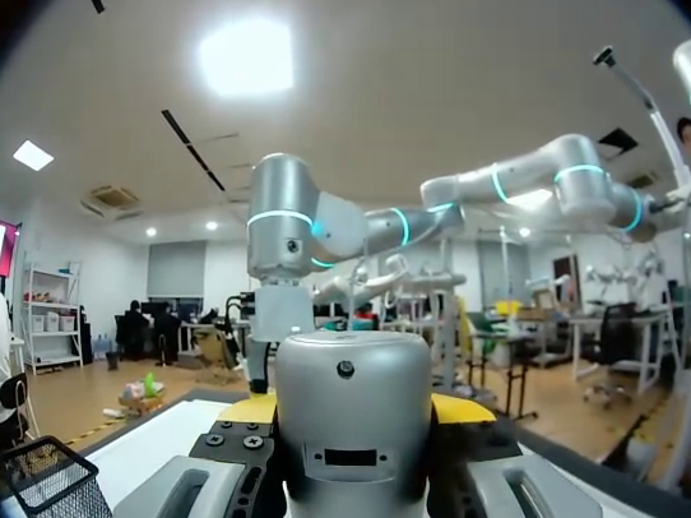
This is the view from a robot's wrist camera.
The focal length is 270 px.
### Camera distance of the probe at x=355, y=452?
0.06 metres.

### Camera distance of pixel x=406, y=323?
4.53 metres.

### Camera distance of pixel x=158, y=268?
4.66 metres.

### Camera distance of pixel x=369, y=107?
2.10 metres.

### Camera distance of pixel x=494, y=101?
1.79 metres.

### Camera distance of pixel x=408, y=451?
0.06 metres.

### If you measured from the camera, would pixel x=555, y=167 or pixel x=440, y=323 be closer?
Pixel x=555, y=167.

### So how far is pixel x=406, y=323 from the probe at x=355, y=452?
4.71 metres.

